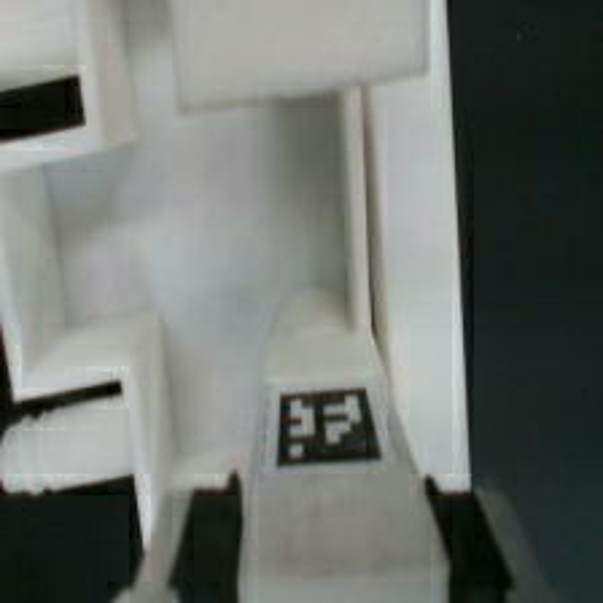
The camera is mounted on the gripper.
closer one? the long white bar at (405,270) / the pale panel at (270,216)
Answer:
long white bar
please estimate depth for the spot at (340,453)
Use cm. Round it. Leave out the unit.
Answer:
8
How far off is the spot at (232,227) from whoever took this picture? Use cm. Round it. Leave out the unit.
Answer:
14
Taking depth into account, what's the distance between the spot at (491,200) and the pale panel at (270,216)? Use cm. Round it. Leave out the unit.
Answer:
7
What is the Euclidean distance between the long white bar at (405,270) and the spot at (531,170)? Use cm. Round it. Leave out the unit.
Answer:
6
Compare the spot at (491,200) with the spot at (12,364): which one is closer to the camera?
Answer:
spot at (12,364)
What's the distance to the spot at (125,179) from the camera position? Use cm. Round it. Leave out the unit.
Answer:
14
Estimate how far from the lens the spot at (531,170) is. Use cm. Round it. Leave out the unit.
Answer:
14
